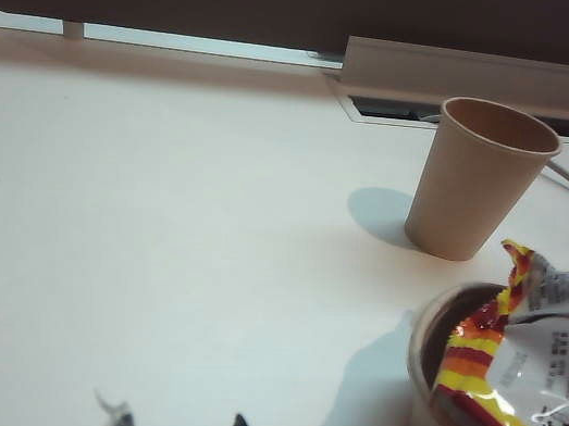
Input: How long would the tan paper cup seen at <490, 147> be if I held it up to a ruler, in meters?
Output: 0.109 m.
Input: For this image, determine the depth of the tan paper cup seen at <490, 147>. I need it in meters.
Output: 0.289 m.
